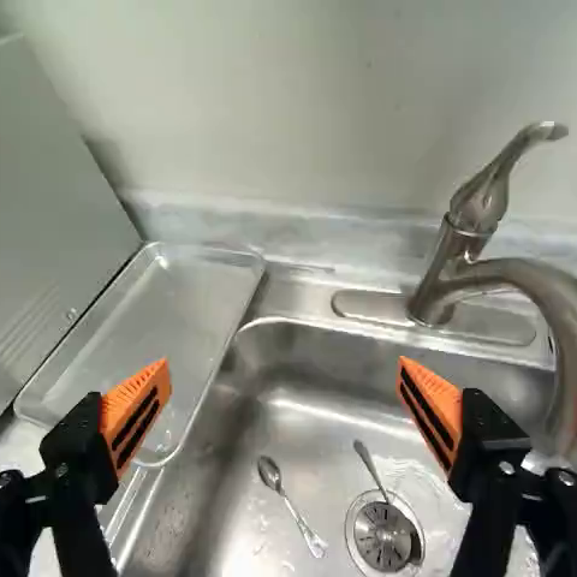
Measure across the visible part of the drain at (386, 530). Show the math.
Real size ≈ 10.9 cm
Edge pixels: (348, 543), (416, 521)
Size in pixels = sqrt((416 - 348)^2 + (543 - 521)^2) = 71 px
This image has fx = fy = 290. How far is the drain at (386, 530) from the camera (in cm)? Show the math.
Depth = focal length * real size / size in pixels = 290 * 10.9 / 71 = 44.5 cm
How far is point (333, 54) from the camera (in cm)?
29.3
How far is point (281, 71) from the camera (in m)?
0.317
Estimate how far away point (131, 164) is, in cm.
46.9
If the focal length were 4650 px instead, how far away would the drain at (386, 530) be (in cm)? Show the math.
Depth = focal length * real size / size in pixels = 4650 * 10.9 / 71 = 713.9 cm
